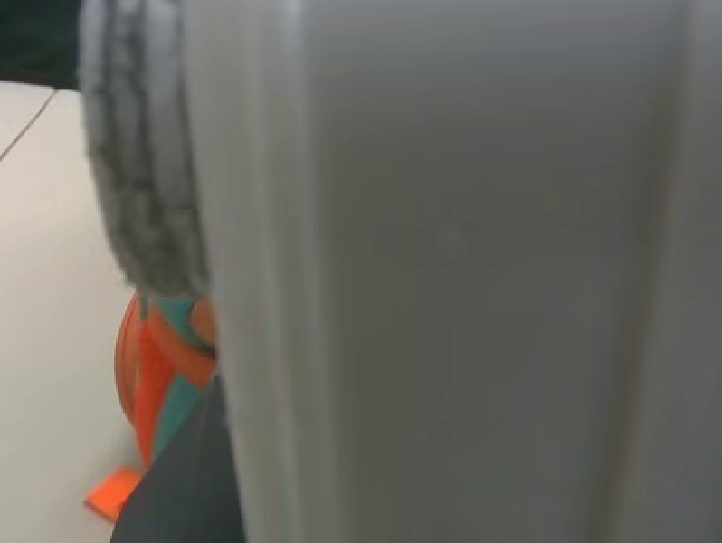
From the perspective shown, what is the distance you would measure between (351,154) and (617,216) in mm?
18

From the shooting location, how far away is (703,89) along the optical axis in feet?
0.15

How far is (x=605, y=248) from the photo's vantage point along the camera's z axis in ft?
0.16

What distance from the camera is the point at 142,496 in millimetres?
67

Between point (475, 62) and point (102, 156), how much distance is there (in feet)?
0.09

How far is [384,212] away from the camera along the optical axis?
49 mm

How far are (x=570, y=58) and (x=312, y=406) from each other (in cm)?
2.9

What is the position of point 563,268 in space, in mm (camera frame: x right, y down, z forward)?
(14, 0, 50)

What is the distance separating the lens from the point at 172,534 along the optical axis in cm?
6.1

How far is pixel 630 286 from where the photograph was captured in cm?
5.0

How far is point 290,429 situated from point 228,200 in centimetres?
1.7

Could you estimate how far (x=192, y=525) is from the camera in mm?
62

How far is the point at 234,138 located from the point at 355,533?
0.03 metres

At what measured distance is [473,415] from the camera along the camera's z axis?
0.05 metres

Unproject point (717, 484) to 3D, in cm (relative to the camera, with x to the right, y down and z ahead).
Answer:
(2.7, 1.6, 5.4)

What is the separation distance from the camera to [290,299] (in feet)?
0.16

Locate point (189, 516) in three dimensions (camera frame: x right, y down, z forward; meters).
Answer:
(-0.015, 0.022, 0.062)

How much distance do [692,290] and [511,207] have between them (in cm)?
1.4
